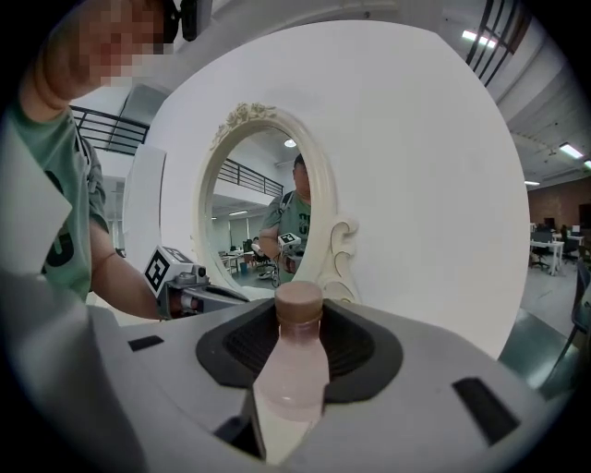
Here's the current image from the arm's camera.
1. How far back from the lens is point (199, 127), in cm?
51 cm
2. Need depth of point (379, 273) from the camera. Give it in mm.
258 mm
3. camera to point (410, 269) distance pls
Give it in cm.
23 cm
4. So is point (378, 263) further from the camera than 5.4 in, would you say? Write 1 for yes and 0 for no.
1
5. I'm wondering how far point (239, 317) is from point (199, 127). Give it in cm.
85 cm
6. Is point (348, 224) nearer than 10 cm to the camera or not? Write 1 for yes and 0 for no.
0
